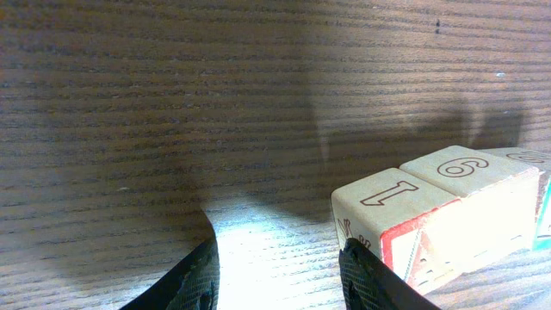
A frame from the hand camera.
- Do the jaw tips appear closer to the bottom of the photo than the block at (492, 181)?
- yep
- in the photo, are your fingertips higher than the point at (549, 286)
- yep
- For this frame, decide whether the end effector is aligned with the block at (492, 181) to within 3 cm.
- nope
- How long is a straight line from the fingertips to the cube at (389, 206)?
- 4.1 cm
